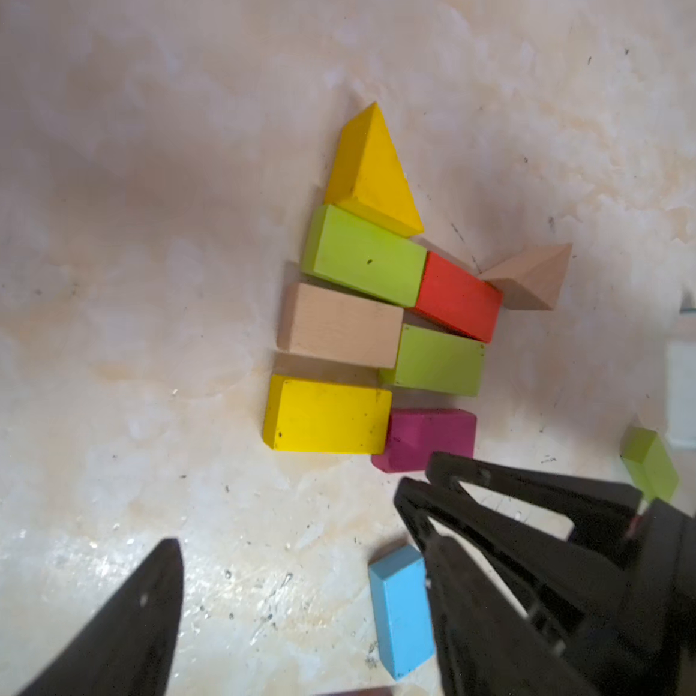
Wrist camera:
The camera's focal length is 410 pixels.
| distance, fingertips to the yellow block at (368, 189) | 135mm |
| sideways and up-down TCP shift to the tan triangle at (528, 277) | right 122mm; up 14mm |
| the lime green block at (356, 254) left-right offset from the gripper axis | right 24mm |
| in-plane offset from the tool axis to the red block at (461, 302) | right 85mm; up 3mm |
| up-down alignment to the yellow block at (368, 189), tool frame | up 61mm |
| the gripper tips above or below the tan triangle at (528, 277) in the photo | below |
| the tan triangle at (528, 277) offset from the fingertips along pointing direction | 146mm |
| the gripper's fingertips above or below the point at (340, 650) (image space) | above |
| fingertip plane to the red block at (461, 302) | 140mm |
